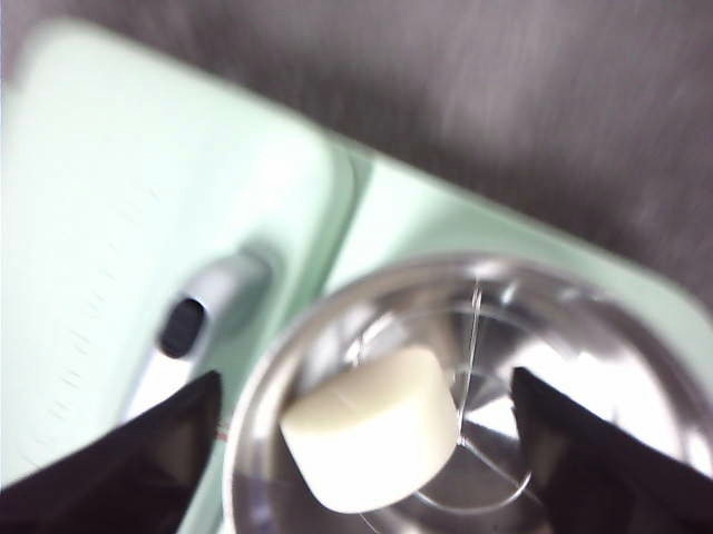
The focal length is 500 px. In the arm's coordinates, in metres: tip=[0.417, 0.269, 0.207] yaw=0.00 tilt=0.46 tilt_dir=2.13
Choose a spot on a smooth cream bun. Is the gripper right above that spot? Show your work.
Smooth cream bun: pixel (374, 439)
Where the gripper would land: (406, 352)
Error right in the image ≈ -0.006 m
Error up in the image ≈ -0.025 m
Image right, in the arm's axes = (cos(yaw), sin(yaw)) = (cos(0.00), sin(0.00)) = (1.000, 0.000)
Image up, in the arm's axes = (-sin(yaw), cos(yaw)) = (0.000, 1.000)
Move = error right · image right + error up · image up = -0.006 · (1.000, 0.000) + (-0.025) · (0.000, 1.000) = (-0.006, -0.025) m
New position = tip + move = (0.417, 0.269) + (-0.006, -0.025) = (0.411, 0.244) m
Distance to move = √((-0.006)² + (-0.025)²) = 0.026 m
Lined up (within 0.02 m)? 0.026 ≥ 0.02, so no
